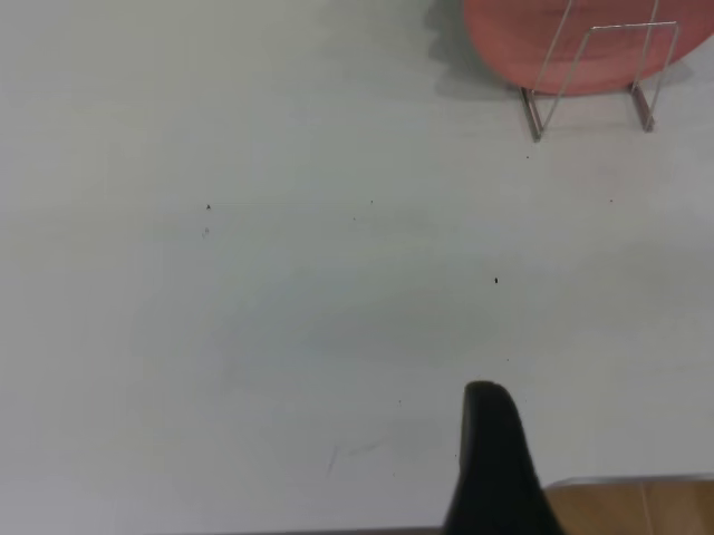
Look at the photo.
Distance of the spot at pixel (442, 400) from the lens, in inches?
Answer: Roughly 17.2 inches from the viewpoint.
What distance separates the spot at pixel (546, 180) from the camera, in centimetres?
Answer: 50.7 centimetres from the camera.
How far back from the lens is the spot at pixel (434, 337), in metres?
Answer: 0.456 metres.
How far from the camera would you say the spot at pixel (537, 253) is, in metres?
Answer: Maybe 0.481 metres.
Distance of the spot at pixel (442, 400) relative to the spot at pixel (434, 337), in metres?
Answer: roughly 0.044 metres
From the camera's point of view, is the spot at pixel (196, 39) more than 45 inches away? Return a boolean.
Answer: false
